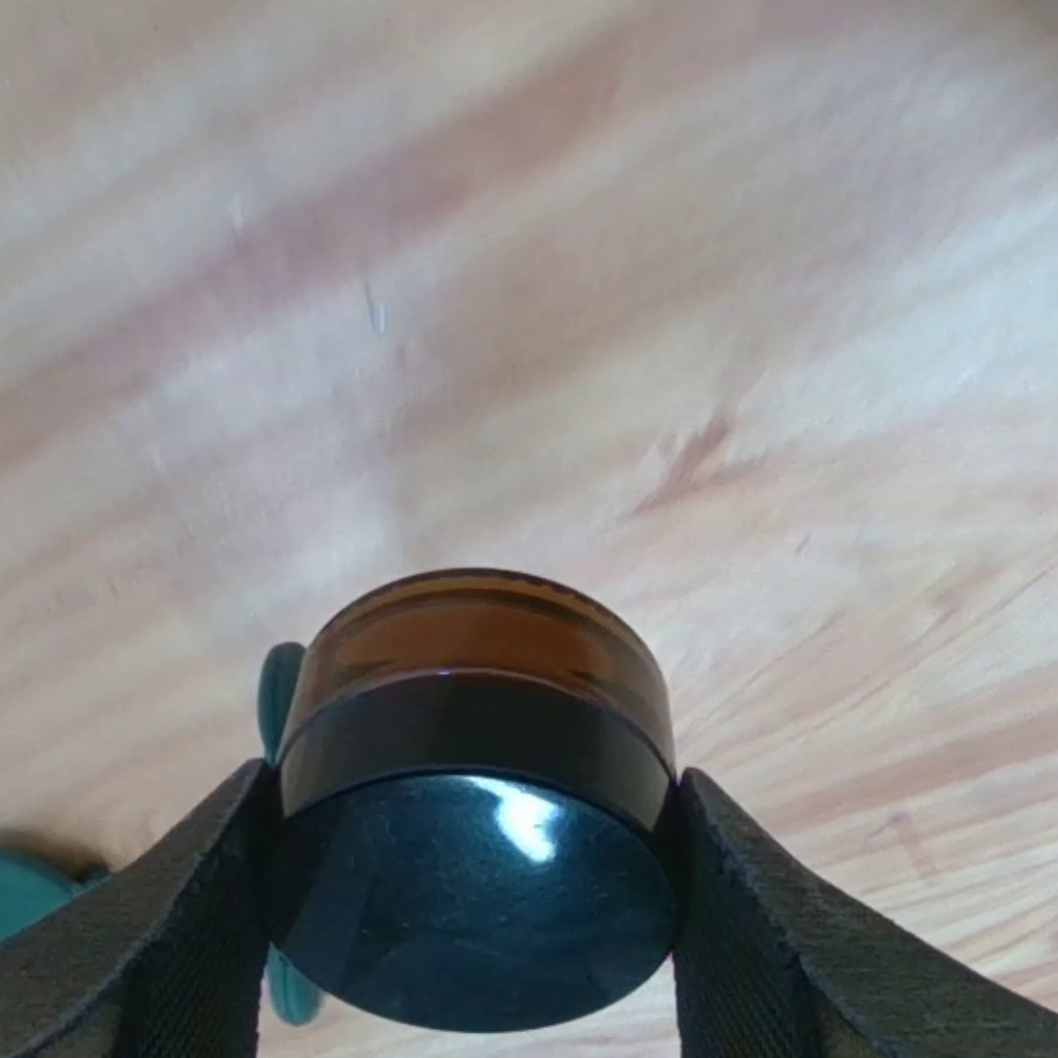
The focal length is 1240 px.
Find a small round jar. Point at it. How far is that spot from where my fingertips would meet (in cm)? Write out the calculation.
Where the fingertips would meet: pixel (476, 796), depth ≈ 14.9 cm
Small round jar: pixel (470, 889), depth ≈ 12.6 cm
Forward = object depth - fingertip depth = 12.6 - 14.9 = -2.3 cm
Right of the fingertips ≈ -0.1 cm
Down from the fingertips ≈ 0.7 cm
Distance = √(forward² + right² + down²) = √((-2.3)² + (-0.1)² + 0.7²) = 2.4 cm
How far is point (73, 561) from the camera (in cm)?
23.3
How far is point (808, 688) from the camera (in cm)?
23.3
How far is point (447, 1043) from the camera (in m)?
0.283
